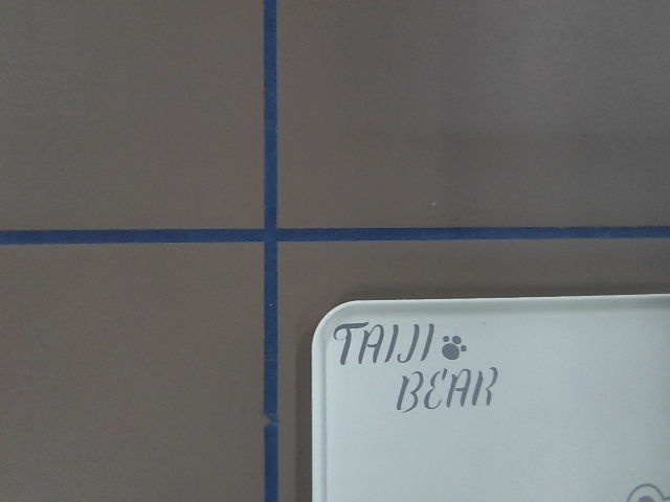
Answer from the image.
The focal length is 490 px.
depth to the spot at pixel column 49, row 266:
34.7 cm.
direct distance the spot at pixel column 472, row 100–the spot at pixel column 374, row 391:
24.5 cm.
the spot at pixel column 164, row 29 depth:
36.7 cm.
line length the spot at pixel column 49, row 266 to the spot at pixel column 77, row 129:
10.1 cm.
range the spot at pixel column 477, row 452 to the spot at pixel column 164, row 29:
40.2 cm.
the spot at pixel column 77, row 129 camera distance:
35.5 cm.
